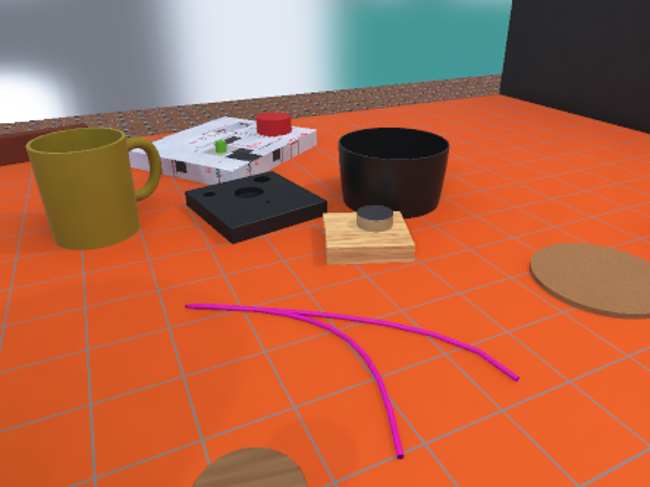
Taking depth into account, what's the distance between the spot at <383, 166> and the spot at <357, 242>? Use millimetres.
80

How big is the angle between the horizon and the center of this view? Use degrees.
28

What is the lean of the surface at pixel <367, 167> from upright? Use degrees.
3

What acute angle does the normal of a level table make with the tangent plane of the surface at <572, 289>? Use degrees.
90

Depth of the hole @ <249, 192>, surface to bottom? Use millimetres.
6

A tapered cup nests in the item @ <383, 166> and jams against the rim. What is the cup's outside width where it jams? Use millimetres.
98

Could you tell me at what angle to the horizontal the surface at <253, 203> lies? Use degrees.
7

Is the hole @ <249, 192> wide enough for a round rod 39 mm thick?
no

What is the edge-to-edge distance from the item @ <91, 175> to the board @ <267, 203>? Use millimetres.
24

